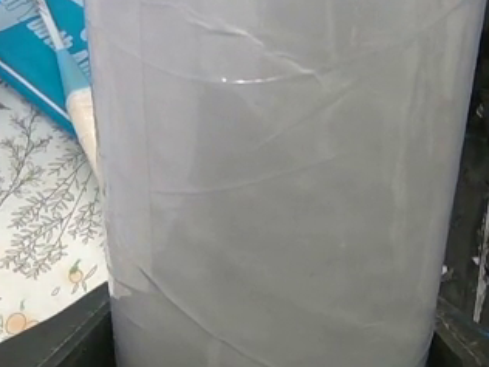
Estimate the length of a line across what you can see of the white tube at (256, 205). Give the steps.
True size: about 5.2 cm
Endpoints: (106, 205), (449, 205)
Size in pixels = 449 - 106 = 343 px
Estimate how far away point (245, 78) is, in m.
0.073
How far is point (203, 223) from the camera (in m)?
0.082
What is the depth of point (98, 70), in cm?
8.6
